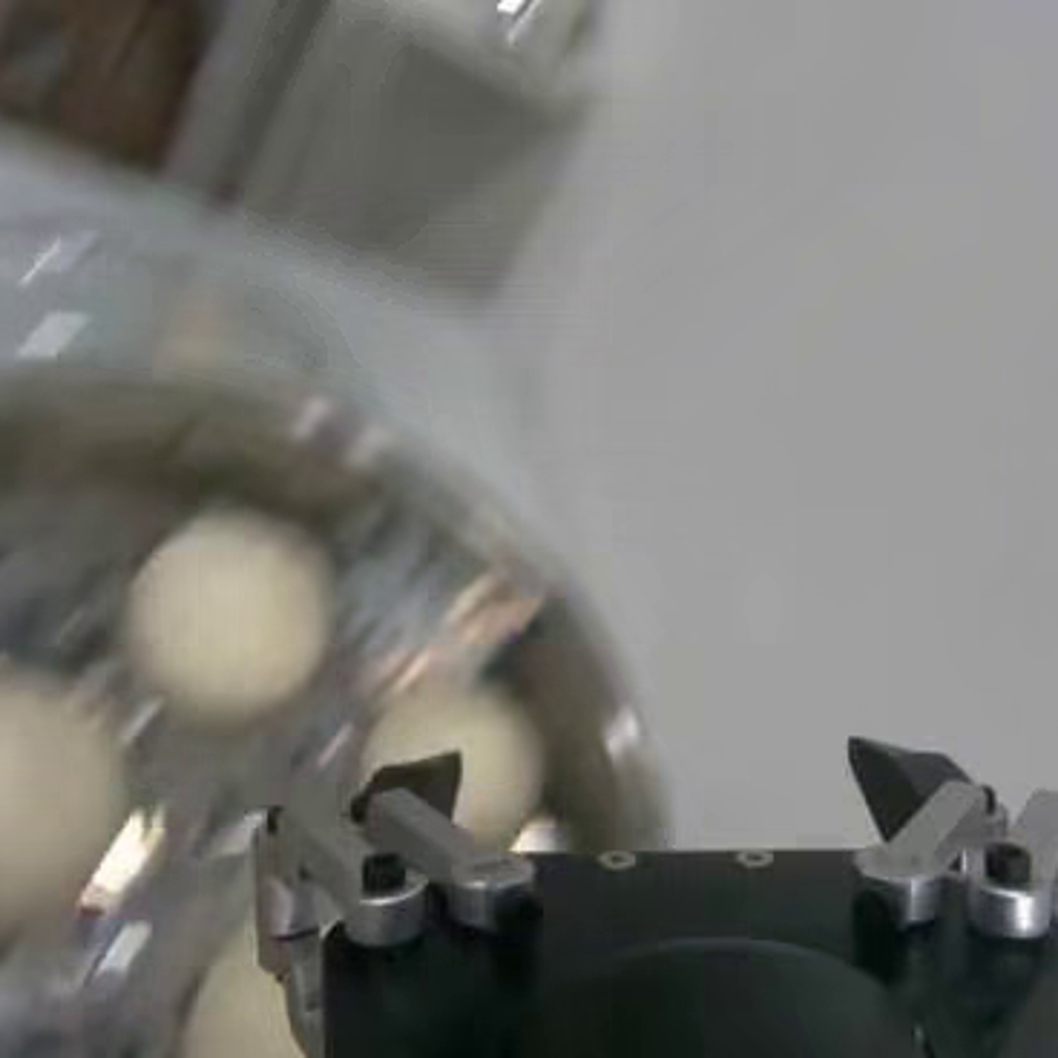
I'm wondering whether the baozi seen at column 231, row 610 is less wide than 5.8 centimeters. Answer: No.
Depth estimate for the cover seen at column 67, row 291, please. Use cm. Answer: 63.0 centimeters.
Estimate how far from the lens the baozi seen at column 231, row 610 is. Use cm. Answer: 34.8 centimeters.
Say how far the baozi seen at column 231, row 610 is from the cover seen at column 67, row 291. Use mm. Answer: 411 millimeters.
